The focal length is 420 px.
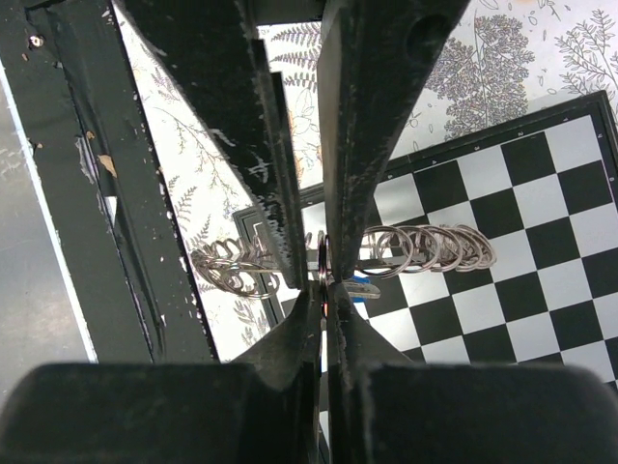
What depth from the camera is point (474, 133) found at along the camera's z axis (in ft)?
1.083

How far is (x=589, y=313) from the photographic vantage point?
327 millimetres

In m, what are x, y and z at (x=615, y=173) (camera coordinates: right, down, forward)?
(0.241, -0.046, 0.315)

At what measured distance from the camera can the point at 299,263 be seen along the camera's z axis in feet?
0.395

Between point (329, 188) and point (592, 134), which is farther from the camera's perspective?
point (592, 134)

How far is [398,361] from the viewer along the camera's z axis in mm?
75

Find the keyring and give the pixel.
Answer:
(426, 249)

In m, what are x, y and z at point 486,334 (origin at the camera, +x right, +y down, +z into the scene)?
(0.149, 0.086, 0.342)

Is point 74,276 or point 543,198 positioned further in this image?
point 74,276

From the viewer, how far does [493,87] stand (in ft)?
1.126

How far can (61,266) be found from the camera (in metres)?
0.423

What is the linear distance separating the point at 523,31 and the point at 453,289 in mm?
221

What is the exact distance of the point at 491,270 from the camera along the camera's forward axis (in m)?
0.337

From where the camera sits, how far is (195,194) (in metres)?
0.395

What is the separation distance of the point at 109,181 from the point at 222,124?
37.1 centimetres

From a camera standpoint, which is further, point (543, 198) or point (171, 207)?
point (171, 207)

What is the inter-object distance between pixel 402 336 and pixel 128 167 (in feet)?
0.972
